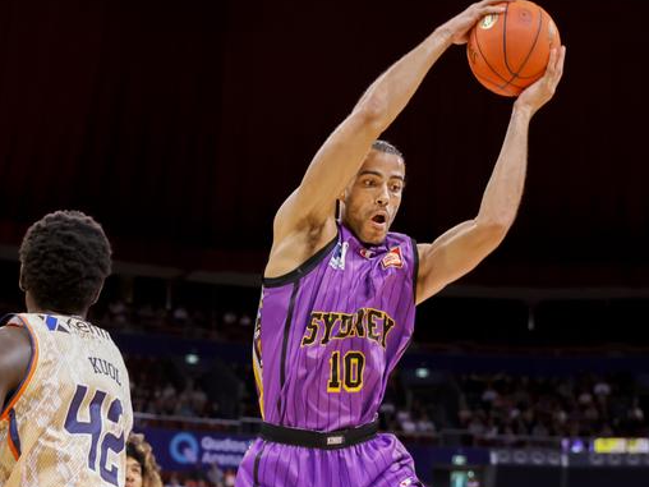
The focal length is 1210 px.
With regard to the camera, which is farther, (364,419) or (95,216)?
(95,216)

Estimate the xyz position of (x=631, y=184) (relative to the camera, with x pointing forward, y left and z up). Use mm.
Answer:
(28527, -7190, 1376)

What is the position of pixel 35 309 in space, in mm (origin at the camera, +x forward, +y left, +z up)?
(3517, 847, -194)

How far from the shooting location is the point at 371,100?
4.34 metres

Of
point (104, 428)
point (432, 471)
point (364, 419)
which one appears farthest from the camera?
point (432, 471)

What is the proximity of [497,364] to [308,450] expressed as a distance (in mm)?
26326

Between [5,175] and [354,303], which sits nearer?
[354,303]

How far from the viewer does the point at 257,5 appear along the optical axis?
2730cm

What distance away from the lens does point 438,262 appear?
15.7ft

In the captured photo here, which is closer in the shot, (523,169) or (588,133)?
(523,169)

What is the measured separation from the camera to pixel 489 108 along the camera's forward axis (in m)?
27.8

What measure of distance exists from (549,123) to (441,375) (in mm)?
6897

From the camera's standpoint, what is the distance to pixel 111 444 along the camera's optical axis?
3473 millimetres

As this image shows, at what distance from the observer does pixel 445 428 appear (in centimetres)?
2857

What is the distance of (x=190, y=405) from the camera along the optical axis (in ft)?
87.1

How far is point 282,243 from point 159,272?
25.5 metres

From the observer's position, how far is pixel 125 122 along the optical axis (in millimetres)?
26693

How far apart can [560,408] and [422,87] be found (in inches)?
331

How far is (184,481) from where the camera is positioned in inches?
907

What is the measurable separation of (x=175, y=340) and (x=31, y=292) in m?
25.4

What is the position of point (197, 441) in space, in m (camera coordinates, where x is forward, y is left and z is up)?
(23.71, 2.50, -3.89)

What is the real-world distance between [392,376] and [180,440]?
7572 mm

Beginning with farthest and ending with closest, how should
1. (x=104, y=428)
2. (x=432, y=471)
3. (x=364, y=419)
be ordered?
(x=432, y=471) → (x=364, y=419) → (x=104, y=428)
